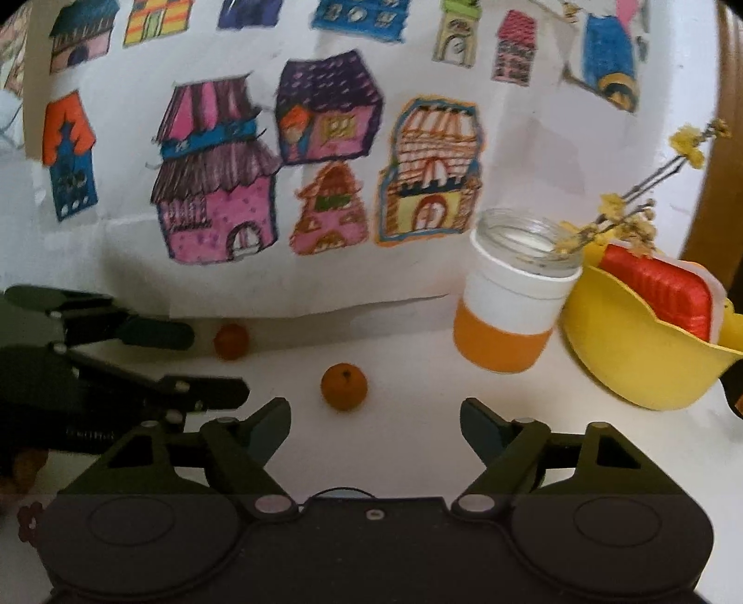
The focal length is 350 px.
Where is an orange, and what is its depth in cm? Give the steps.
Position in the image: (344, 386)
Edges: (344, 363), (344, 410)
Span in pixels = 410 − 363 = 47 px
Actual span ≈ 3.0 cm
Depth = focal length × actual span / span in pixels = 350 × 3.0 / 47 = 22.3 cm
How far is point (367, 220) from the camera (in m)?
0.212
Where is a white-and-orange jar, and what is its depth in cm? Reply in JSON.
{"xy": [519, 284], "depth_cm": 20.5}
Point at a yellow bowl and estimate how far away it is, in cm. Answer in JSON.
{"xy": [654, 364], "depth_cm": 18.4}
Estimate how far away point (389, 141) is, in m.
0.188
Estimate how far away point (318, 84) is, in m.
0.150
